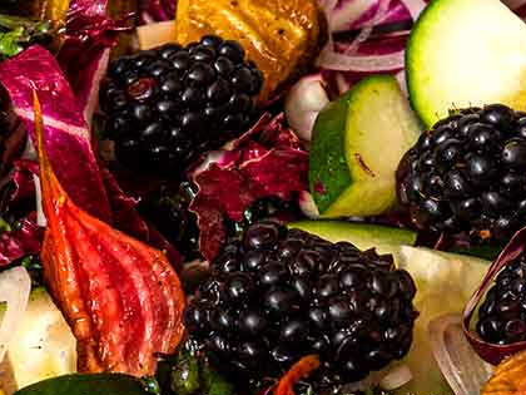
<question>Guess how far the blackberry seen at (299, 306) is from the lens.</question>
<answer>Maybe 41.3 cm.</answer>
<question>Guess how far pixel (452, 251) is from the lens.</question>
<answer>Maybe 44.6 cm.</answer>
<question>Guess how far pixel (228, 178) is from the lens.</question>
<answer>Maybe 45.1 cm.</answer>
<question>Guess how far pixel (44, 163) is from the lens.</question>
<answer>Maybe 43.7 cm.</answer>
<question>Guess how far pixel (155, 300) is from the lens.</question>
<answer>Maybe 43.7 cm.</answer>
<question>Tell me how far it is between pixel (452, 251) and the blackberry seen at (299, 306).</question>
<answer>About 4.1 cm.</answer>
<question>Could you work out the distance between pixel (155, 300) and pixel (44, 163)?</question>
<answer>2.4 cm</answer>
